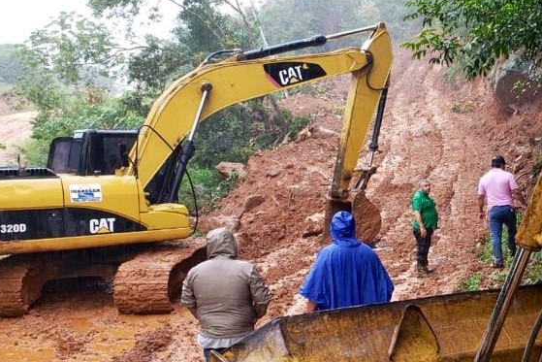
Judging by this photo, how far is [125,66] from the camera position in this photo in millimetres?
21624

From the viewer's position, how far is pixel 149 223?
28.6 ft

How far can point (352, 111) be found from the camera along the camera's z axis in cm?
983

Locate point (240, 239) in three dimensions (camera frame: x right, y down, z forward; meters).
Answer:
(-0.55, 1.06, 12.08)

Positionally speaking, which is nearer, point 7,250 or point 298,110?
point 7,250

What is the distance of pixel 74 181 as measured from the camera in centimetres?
842

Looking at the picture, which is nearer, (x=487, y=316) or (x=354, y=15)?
(x=487, y=316)

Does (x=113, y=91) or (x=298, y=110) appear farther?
(x=113, y=91)

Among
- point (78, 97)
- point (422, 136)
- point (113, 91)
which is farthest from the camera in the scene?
point (113, 91)

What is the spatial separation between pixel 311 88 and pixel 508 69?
38.5ft

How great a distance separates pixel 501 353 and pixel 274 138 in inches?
670

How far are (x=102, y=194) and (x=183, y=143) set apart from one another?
1.35 metres

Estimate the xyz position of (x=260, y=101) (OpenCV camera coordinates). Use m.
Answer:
(-0.34, -2.55, 21.31)

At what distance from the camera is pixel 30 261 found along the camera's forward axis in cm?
871

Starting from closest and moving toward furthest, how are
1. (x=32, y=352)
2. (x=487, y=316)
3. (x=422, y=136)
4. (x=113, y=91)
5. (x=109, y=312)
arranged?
(x=487, y=316) → (x=32, y=352) → (x=109, y=312) → (x=422, y=136) → (x=113, y=91)

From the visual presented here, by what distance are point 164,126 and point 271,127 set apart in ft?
39.5

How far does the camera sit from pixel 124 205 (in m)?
8.53

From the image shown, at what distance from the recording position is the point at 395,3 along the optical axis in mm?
50114

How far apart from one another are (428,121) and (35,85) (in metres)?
13.8

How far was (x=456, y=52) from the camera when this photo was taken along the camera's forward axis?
8108 mm

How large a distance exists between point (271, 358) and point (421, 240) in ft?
18.2

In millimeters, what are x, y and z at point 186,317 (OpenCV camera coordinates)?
(-1038, 1682, 8157)

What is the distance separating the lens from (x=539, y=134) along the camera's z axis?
1549 cm
